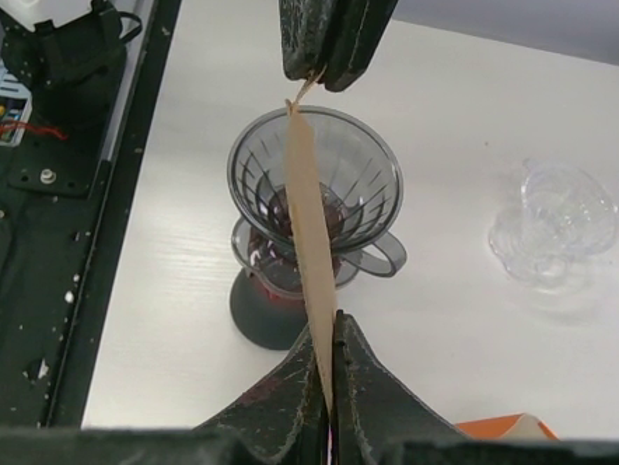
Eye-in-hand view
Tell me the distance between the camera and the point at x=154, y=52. Somewhere near 25.2in.
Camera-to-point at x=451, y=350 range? The point at x=451, y=350 sits about 20.2in away.
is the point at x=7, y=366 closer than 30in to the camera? yes
